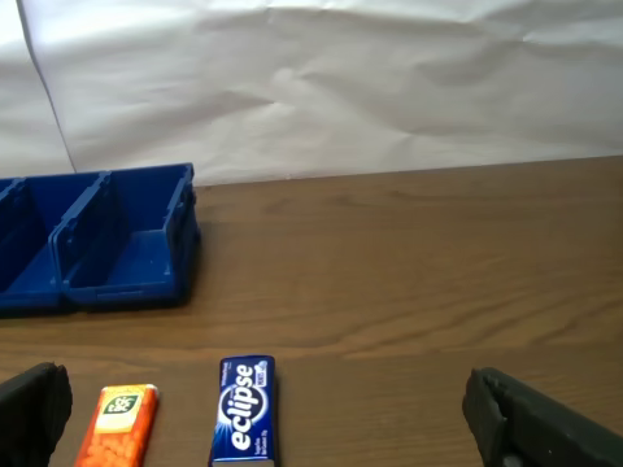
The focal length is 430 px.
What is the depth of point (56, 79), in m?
0.52
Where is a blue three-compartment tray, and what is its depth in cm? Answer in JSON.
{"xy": [33, 241], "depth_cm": 47.3}
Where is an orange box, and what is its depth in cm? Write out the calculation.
Location: (113, 446)
Edge pixels: (92, 419), (149, 435)
Size in pixels = sqrt((149 - 92)^2 + (435 - 419)^2) = 59 px
True size: about 3.8 cm
Depth = focal length * true size / size in pixels = 430 * 3.8 / 59 = 27.7 cm
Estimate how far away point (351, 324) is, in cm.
35.3
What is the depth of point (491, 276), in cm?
39.3
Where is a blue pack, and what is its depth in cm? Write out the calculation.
Location: (243, 446)
Edge pixels: (218, 411), (277, 411)
Size in pixels = 277 - 218 = 59 px
True size: about 3.6 cm
Depth = focal length * true size / size in pixels = 430 * 3.6 / 59 = 26.2 cm
